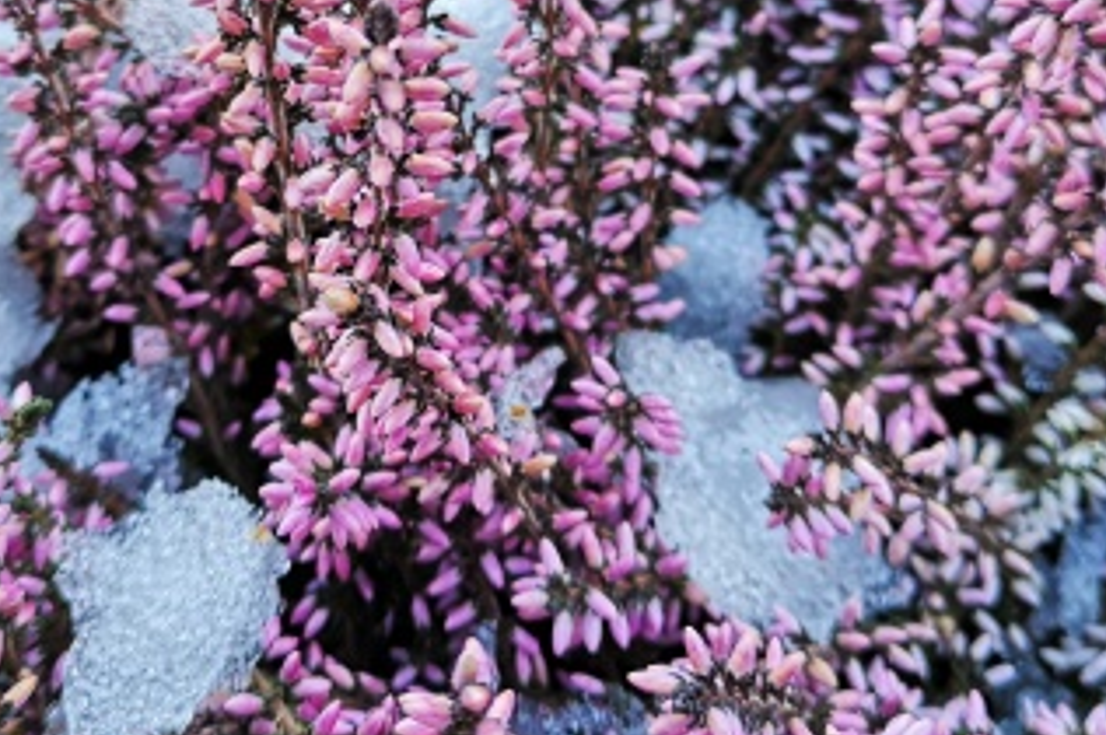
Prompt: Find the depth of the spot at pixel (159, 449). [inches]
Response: 13.9in.

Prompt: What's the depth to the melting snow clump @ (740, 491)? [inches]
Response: 14.0in.

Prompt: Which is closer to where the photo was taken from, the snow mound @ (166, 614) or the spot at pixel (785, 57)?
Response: The snow mound @ (166, 614).

